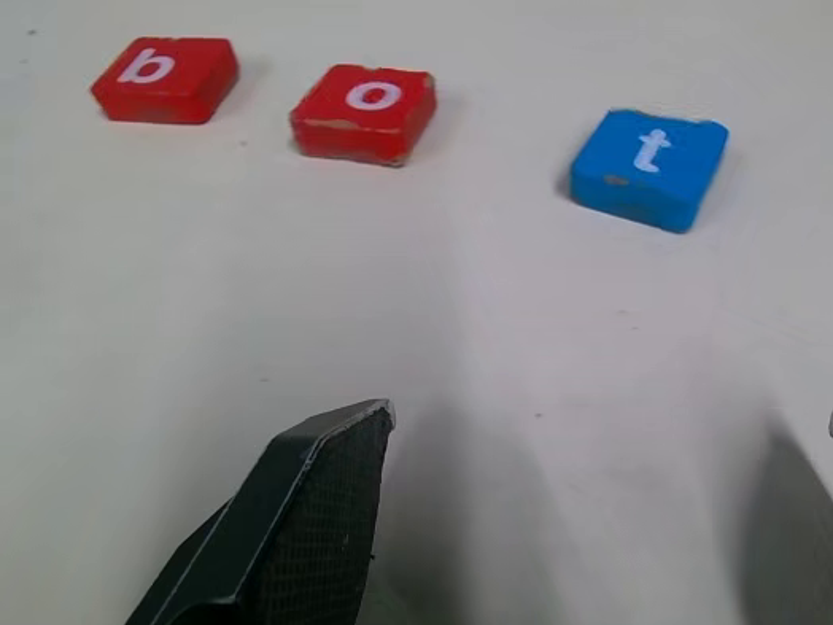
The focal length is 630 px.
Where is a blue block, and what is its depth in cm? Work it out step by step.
Pixel: (644, 167)
Opposite edges: (585, 146), (709, 181)
Apparent size = sqrt((709 - 585)^2 + (181 - 146)^2) = 129 px
Real size ≈ 2.9 cm
Depth = focal length * real size / apparent size = 630 * 2.9 / 129 = 14.2 cm
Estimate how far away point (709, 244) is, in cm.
14.4
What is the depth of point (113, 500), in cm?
10.9
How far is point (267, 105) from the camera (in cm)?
18.2
